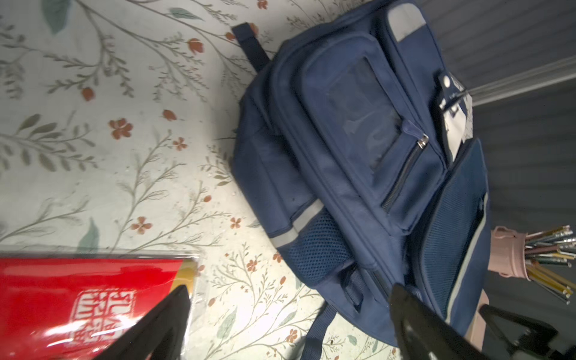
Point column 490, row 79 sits 60.7cm from the camera.
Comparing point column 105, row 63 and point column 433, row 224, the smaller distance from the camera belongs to point column 105, row 63.
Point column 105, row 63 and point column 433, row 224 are 32.4cm apart.
